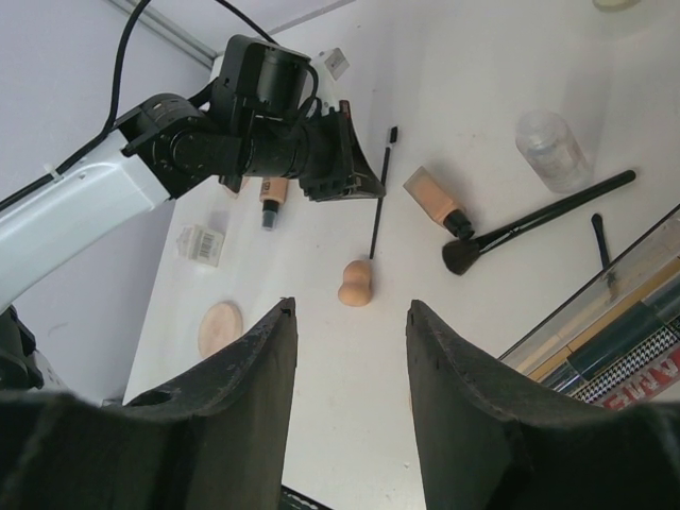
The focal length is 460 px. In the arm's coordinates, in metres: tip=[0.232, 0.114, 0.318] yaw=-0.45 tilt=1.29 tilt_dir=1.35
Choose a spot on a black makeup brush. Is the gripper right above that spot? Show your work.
Black makeup brush: at (463, 252)
Spot straight below the gripper: (580, 366)
Offset right in the picture ~ -0.091 m
Offset up in the picture ~ 0.118 m
Picture right, in the arm's axes = (cos(yaw), sin(yaw)) = (cos(-0.45), sin(-0.45)) = (0.900, -0.435)
Picture up, in the arm's axes = (-sin(yaw), cos(yaw)) = (0.435, 0.900)
Move = offset right * picture right + offset up * picture up = -0.091 * (0.900, -0.435) + 0.118 * (0.435, 0.900) = (-0.031, 0.146) m
Goal = tip + move = (0.232, 0.114) + (-0.031, 0.146) = (0.201, 0.260) m
Length of the move = sqrt((-0.031)**2 + 0.146**2) = 0.149 m
Lined up (within 0.02 m)? 0.149 >= 0.02, so no
